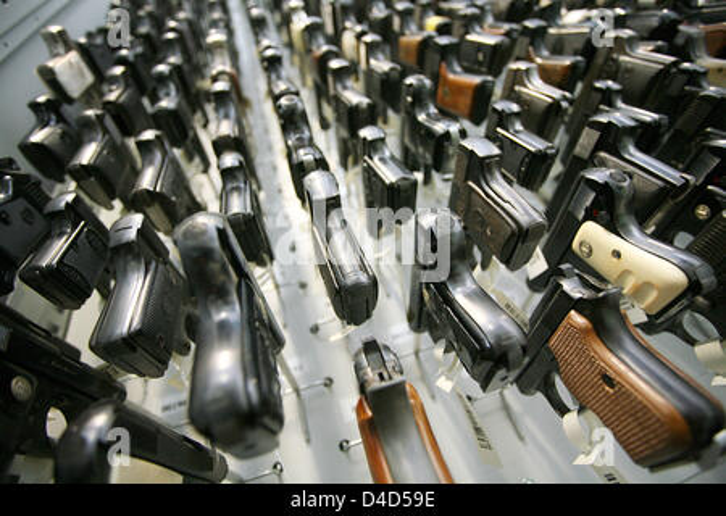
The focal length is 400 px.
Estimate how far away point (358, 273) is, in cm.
20.3
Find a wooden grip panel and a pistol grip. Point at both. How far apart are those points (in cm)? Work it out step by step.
Wooden grip panel: pixel (618, 394), depth ≈ 16.8 cm
Pistol grip: pixel (378, 445), depth ≈ 16.4 cm
Gap in the image plane ≈ 10.3 cm
Depth gap = 16.8 - 16.4 = 0.4 cm
Distance = √(gap in the image plane² + depth gap²) = √(10.3² + 0.4²) = 10.3 cm
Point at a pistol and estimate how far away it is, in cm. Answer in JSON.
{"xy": [229, 342], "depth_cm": 14.8}
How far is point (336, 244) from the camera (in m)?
0.216
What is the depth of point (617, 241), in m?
0.223
